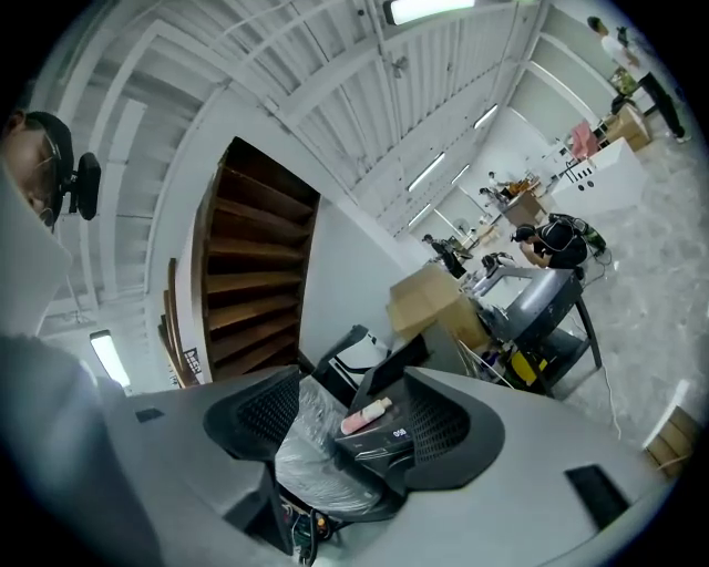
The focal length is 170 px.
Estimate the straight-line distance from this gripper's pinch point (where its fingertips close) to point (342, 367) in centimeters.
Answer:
150.6

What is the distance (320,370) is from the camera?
1480 mm

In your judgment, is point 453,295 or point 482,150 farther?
point 482,150

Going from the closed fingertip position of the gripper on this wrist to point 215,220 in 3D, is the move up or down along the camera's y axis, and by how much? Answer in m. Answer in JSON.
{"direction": "up", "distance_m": 0.458}

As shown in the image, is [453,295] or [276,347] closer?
[453,295]

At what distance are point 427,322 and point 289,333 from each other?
167.5 centimetres

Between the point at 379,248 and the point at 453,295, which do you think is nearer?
the point at 453,295

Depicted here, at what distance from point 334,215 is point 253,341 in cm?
161.4

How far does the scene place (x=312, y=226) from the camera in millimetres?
1879

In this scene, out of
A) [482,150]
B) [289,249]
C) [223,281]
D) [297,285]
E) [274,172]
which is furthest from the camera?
[482,150]

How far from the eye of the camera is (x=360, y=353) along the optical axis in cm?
142.4

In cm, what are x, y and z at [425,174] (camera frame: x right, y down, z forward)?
(147.3, -221.0, 290.0)

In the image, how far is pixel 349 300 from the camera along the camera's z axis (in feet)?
6.326

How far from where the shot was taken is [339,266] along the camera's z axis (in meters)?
1.925

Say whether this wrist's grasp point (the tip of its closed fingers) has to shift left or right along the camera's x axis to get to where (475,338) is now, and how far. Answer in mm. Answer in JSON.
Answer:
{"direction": "right", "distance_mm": 908}

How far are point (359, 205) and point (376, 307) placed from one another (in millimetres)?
1588

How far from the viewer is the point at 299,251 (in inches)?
72.69

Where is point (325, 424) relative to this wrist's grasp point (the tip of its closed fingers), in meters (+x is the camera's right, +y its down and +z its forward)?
(-0.164, 0.801, 0.713)

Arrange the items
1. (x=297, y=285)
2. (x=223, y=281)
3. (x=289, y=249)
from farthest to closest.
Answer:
(x=297, y=285), (x=289, y=249), (x=223, y=281)

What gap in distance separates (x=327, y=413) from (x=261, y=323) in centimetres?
111.1

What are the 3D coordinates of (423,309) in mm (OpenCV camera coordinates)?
(501, 192, 1135)

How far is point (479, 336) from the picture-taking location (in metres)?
1.038

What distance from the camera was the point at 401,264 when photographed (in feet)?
5.971

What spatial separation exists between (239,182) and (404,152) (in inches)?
94.07

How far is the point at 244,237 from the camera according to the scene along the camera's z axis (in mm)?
1178

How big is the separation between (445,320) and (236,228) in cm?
164.3

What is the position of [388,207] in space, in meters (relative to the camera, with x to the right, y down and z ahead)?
(0.858, -1.862, 3.885)
